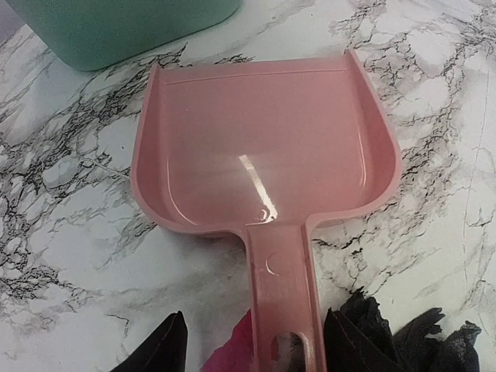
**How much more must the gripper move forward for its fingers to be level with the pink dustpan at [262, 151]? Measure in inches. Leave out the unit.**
3.4

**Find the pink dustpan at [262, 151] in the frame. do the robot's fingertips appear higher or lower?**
Lower.

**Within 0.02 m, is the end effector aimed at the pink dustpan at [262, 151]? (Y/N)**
N.

